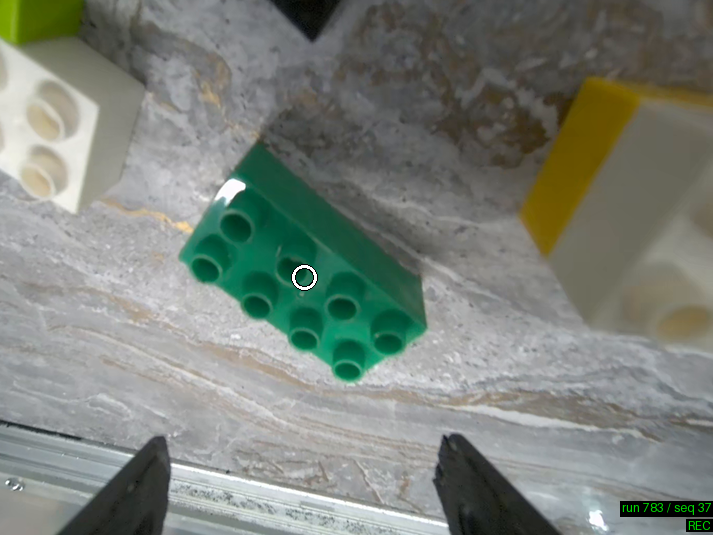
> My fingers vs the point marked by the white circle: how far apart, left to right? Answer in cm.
left 0.2 cm
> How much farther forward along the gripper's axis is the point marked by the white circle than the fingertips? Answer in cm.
1.2 cm
